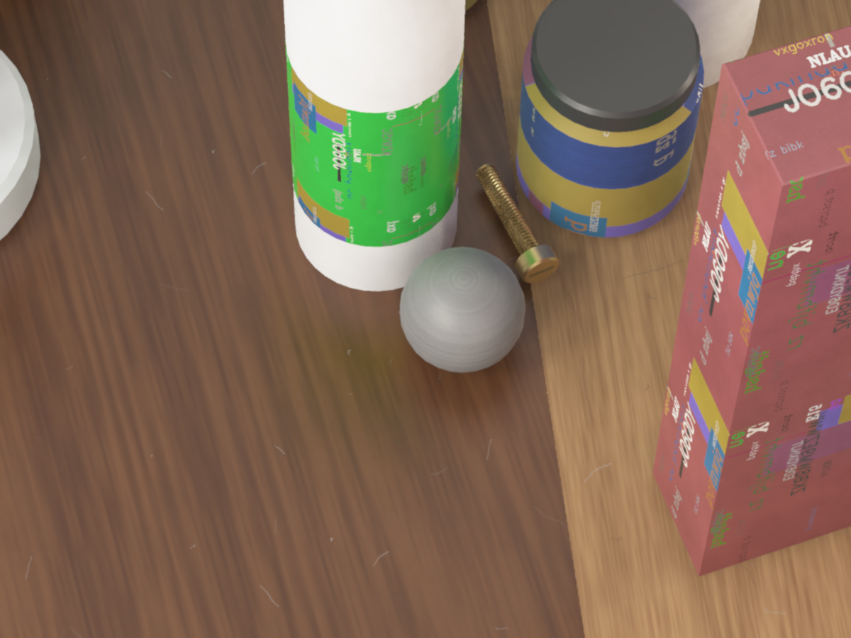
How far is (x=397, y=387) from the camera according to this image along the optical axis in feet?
4.504

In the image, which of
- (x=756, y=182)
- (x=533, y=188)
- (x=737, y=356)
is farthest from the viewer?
(x=533, y=188)

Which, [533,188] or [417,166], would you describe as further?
[533,188]

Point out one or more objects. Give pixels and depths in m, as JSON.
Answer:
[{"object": "ball", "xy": [462, 310], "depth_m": 1.332}, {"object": "bolt", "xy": [531, 253], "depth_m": 1.386}]

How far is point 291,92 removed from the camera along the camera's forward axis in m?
1.299

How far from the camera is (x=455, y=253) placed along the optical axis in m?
1.348

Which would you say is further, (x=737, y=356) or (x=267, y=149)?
(x=267, y=149)

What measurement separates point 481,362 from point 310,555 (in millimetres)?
115

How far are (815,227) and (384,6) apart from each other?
0.754ft

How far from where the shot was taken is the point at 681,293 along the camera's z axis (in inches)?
55.04

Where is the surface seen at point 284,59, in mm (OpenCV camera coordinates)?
(-69, -126, 1461)

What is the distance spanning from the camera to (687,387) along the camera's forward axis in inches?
49.13

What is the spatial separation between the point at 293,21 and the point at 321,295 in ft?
0.618

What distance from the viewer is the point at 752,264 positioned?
1.107 metres

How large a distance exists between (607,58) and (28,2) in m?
0.311

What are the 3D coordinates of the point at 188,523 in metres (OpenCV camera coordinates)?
(-0.105, 0.091, 1.338)

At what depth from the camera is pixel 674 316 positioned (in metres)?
1.392

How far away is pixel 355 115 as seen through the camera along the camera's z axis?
4.167 ft
